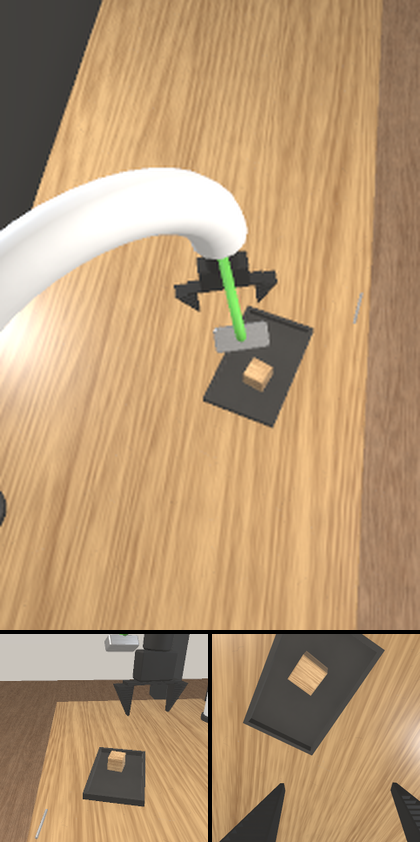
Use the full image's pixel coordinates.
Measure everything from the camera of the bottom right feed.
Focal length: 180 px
Which way should I jog the tool to line it up with the cube located at (308, 673), left or right?
a. left b. right
a.
Distance from the jaw tips to the cube located at (308, 673) along the approach axis?
a. 3.1 in b. 4.9 in
b.
